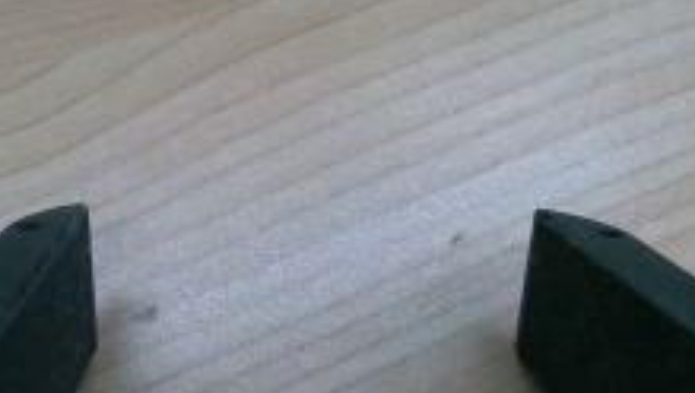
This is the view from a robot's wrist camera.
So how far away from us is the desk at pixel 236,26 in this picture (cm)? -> 13.9 cm.
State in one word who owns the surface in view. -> Unknown
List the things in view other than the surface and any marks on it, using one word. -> Gripper
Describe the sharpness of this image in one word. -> Blurry
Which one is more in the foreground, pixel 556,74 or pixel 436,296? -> Pixel 436,296.
